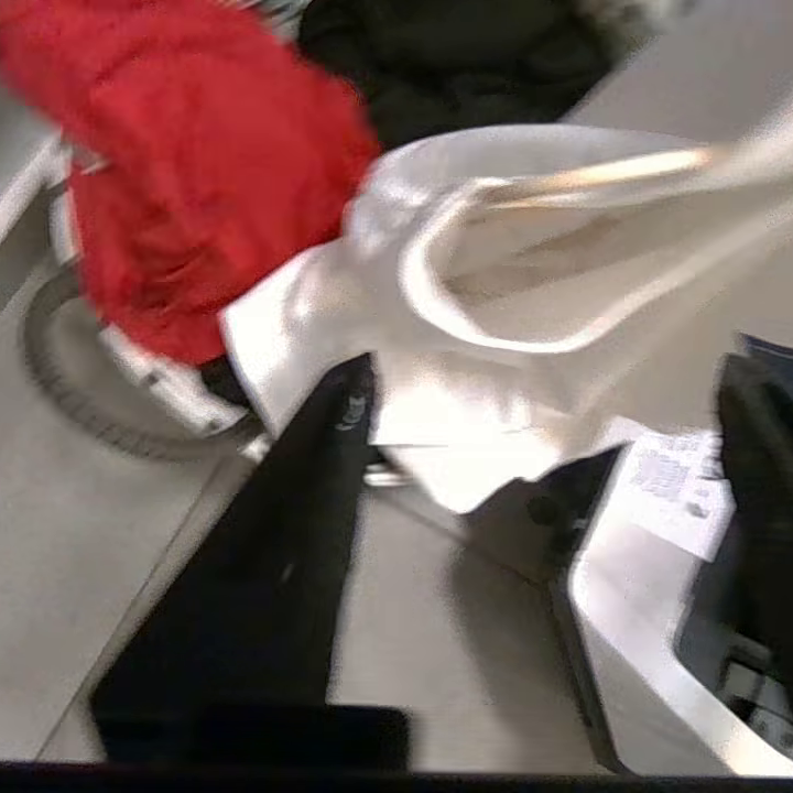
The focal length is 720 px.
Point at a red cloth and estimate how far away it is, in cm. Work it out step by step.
Pixel: (226, 130)
Endpoints: (73, 192), (344, 83)
Apparent size = sqrt((344 - 73)^2 + (192 - 83)^2) = 292 px
Actual size: about 15.8 cm
Depth = focal length * actual size / apparent size = 720 * 15.8 / 292 = 39.0 cm
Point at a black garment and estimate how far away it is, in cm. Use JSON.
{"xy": [456, 64], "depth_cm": 44.3}
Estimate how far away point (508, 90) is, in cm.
45.4
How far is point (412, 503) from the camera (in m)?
0.716
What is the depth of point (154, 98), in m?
0.360
